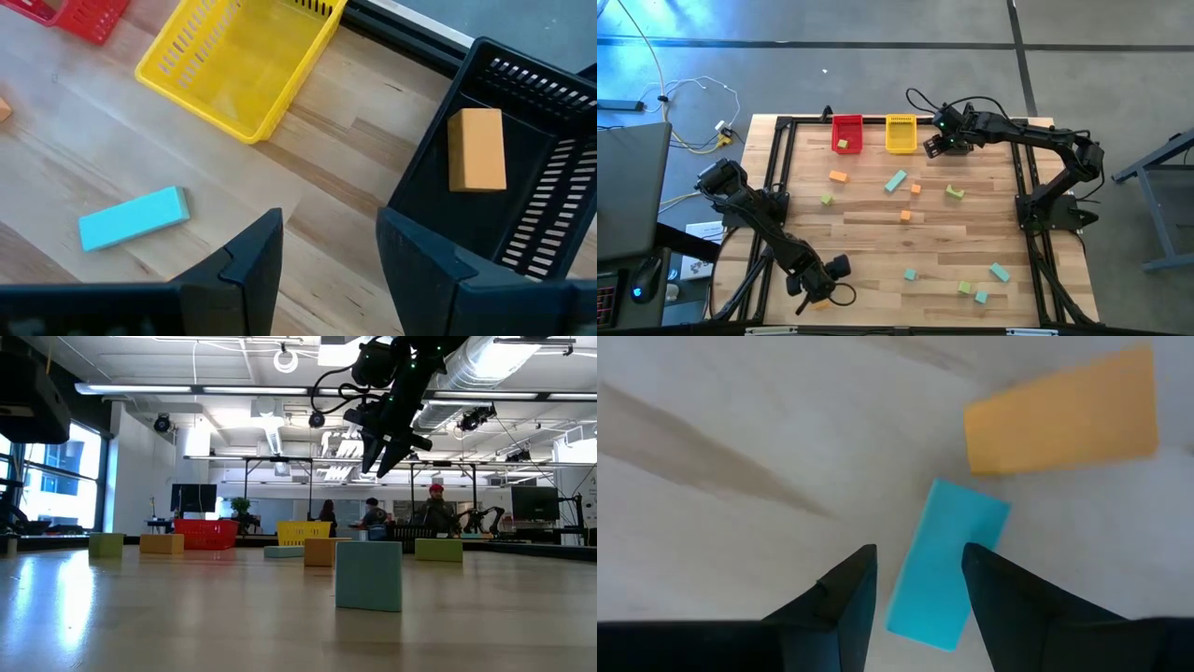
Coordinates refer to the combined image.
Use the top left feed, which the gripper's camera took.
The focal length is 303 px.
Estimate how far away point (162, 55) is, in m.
0.24
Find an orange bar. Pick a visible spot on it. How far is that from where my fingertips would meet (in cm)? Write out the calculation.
Where the fingertips would meet: at (333, 221), depth ~ 10.9 cm
Orange bar: at (476, 150), depth ~ 22.0 cm
Ahead = object depth - fingertip depth = 22.0 - 10.9 = 11.1 cm
Right of the fingertips ~ 11.5 cm
Down from the fingertips ~ -3.2 cm
Total distance = sqrt(ahead**2 + right**2 + down**2) = sqrt(11.1**2 + 11.5**2 + (-3.2)**2) = 16.3 cm
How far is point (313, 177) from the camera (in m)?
0.26
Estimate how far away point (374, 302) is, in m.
0.24
